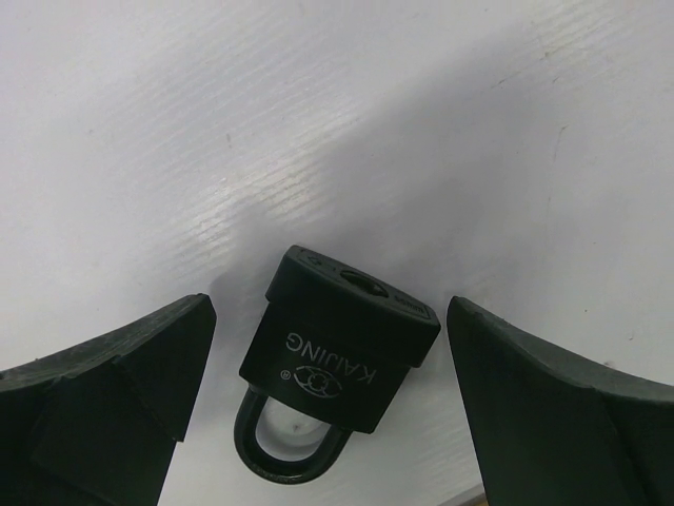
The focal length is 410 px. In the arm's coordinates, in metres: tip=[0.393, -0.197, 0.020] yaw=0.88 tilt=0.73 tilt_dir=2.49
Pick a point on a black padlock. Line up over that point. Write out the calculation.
Black padlock: at (340, 336)
Going straight down, the gripper lands at: (328, 301)
Gap right in the image ~ 0.005 m
Gap up in the image ~ -0.006 m
Image right, in the arm's axes = (cos(yaw), sin(yaw)) = (cos(0.88), sin(0.88)) = (0.637, 0.771)
Image up, in the arm's axes = (-sin(yaw), cos(yaw)) = (-0.771, 0.637)
Move = gap right * image right + gap up * image up = 0.005 * (0.637, 0.771) + (-0.006) * (-0.771, 0.637) = (0.008, 0.000) m
Target = tip + move = (0.393, -0.197) + (0.008, 0.000) = (0.401, -0.197) m
Length of the move = sqrt(0.008**2 + 0.000**2) = 0.008 m
Already lined up (within 0.02 m)? 0.008 < 0.02, so yes
